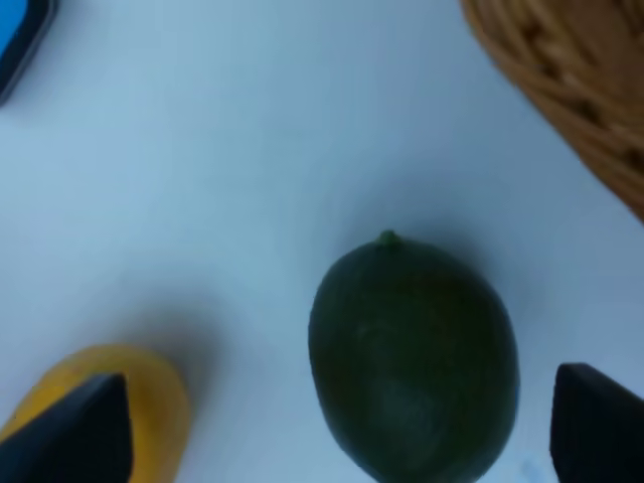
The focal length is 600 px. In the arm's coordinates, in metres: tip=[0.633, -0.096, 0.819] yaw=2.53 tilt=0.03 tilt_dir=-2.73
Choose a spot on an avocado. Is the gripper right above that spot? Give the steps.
Avocado: pixel (413, 357)
Going straight down, the gripper lands at: (335, 308)
Gap right in the image ≈ 0.018 m
Gap up in the image ≈ -0.007 m
Image right, in the arm's axes = (cos(yaw), sin(yaw)) = (cos(2.53), sin(2.53)) = (-0.819, 0.574)
Image up, in the arm's axes = (-sin(yaw), cos(yaw)) = (-0.574, -0.819)
Move = gap right × image right + gap up × image up = 0.018 × (-0.819, 0.574) + (-0.007) × (-0.574, -0.819) = (-0.011, 0.016) m
Goal = tip + move = (0.633, -0.096) + (-0.011, 0.016) = (0.622, -0.080) m
Length of the move = √((-0.011)² + 0.016²) = 0.019 m
Lined up (within 0.02 m)? 0.019 < 0.02, so yes
